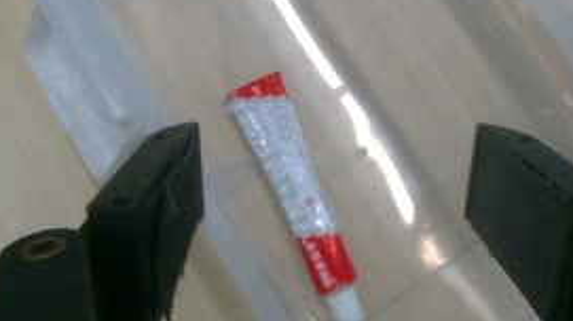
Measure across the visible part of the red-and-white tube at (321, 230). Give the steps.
True span ≈ 12.9 cm
Edges: (248, 83), (363, 314)
Apparent span = √((363 − 248)² + (314 − 83)²) = 258 px
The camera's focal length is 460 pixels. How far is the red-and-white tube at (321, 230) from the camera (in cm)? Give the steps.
Depth = focal length × true span / apparent span = 460 × 12.9 / 258 = 23.0 cm
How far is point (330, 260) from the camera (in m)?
0.215
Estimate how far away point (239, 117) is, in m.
0.233
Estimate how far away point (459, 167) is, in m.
0.246
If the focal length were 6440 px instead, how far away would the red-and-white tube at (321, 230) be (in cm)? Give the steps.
Depth = focal length × true span / apparent span = 6440 × 12.9 / 258 = 322.0 cm
